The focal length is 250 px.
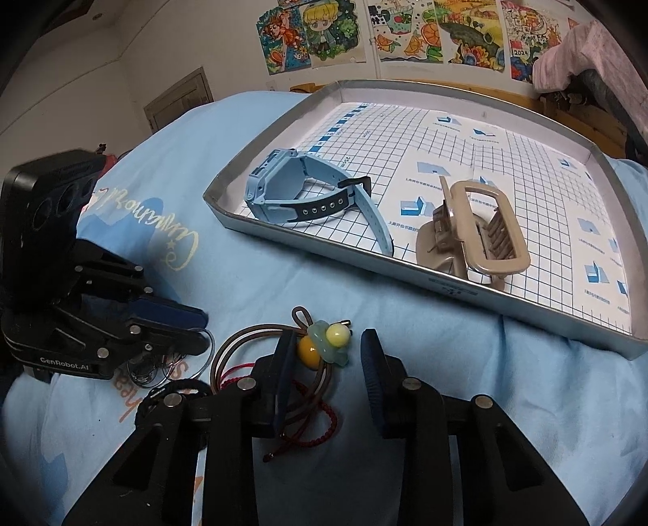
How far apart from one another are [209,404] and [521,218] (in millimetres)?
202

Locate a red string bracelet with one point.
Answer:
[316, 424]

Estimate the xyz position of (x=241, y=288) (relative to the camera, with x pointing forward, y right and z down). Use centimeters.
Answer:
(15.2, -5.4, 1.0)

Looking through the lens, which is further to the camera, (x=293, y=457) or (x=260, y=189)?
(x=260, y=189)

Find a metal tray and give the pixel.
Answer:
(486, 283)

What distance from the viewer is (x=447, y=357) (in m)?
0.099

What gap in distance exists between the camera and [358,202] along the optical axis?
0.498 ft

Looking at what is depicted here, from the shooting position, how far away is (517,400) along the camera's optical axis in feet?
0.236

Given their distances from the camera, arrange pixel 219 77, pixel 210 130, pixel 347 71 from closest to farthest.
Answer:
pixel 210 130 < pixel 347 71 < pixel 219 77

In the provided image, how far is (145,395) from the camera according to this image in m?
0.116

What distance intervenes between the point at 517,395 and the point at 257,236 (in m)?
0.181

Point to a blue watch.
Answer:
(307, 194)

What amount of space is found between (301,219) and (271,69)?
126.1 cm

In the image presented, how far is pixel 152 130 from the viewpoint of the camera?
1.536 metres

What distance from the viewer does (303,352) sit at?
0.357 ft

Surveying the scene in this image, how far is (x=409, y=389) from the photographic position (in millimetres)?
70

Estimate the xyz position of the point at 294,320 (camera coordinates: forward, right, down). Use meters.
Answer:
(0.129, -0.017, 0.025)

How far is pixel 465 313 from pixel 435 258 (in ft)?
0.106

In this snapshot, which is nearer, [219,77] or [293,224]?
[293,224]

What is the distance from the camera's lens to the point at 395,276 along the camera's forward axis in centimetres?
12.3
